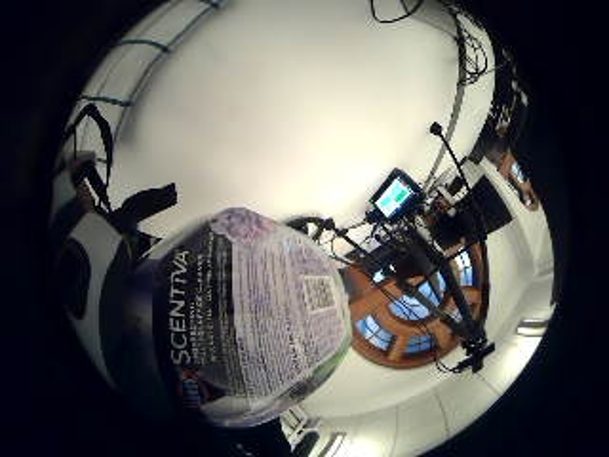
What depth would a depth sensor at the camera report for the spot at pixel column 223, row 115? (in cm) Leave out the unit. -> 11.3
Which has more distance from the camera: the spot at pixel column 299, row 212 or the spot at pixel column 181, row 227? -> spot at pixel column 299, row 212
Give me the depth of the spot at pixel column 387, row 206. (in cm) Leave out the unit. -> 38.1
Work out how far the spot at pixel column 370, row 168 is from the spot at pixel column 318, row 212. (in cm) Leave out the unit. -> 16.0
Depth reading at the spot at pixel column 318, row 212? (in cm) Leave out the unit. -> 35.4
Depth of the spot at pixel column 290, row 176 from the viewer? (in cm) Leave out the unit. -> 22.5
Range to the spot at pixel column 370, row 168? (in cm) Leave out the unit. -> 30.1
